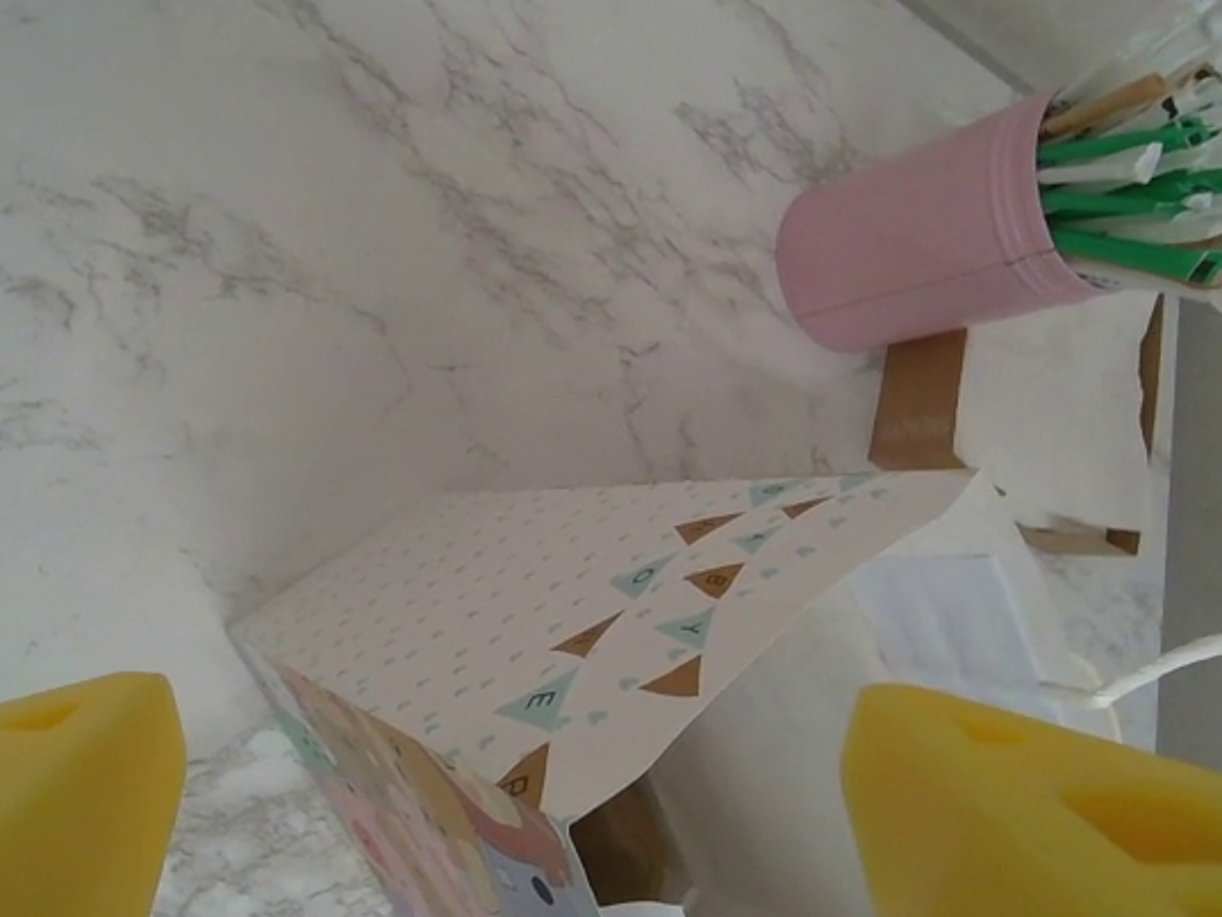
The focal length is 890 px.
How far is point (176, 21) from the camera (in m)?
0.372
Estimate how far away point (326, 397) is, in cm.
39.1
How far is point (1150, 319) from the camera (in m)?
0.634
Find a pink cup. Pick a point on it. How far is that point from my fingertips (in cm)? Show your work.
Where the fingertips would meet: at (515, 728), depth ≈ 9.5 cm
Pink cup: at (927, 242), depth ≈ 44.5 cm
Forward = object depth − fingertip depth = 44.5 − 9.5 = 35.0 cm
Right of the fingertips ≈ 21.2 cm
Down from the fingertips ≈ -13.5 cm
Distance = √(forward² + right² + down²) = √(35.0² + 21.2² + (-13.5)²) = 43.1 cm
